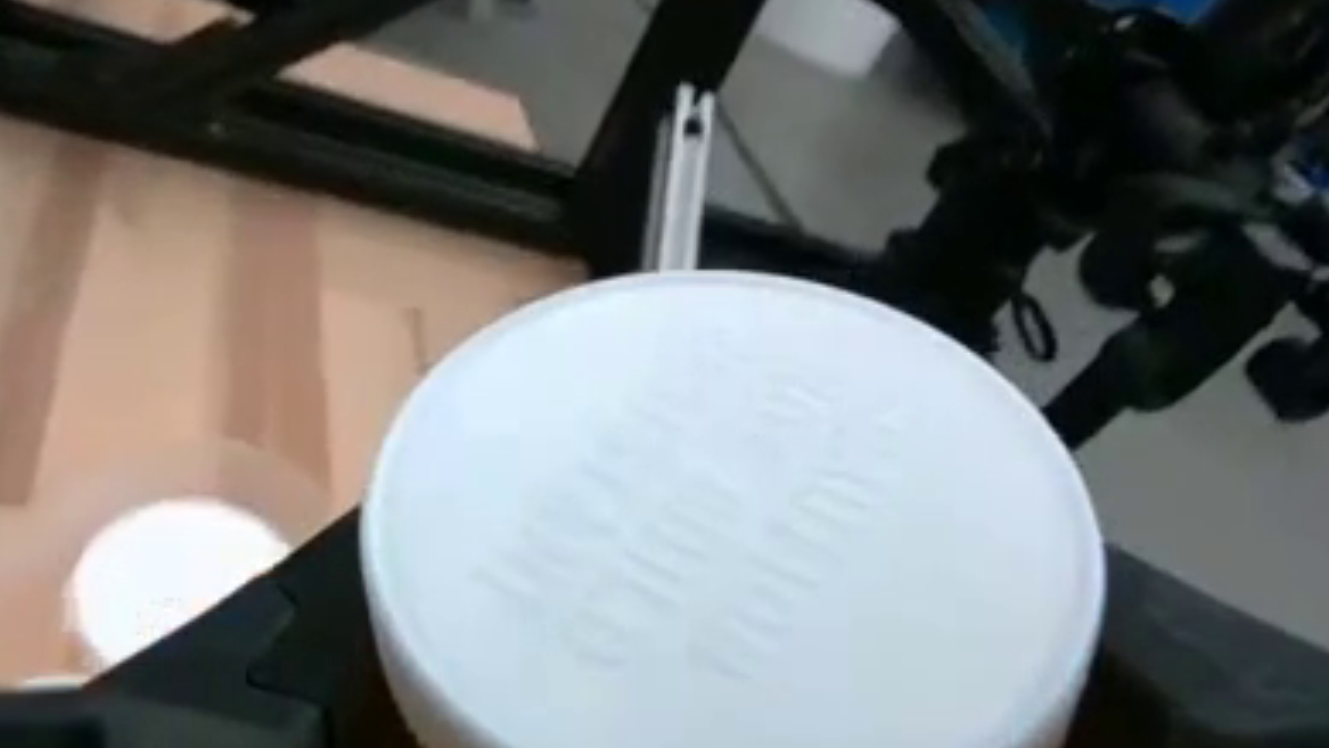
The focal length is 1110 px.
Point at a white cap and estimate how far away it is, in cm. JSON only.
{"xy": [736, 558], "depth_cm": 6.7}
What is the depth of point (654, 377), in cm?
7.8
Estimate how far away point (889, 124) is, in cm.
383.0
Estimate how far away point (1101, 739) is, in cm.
6.3
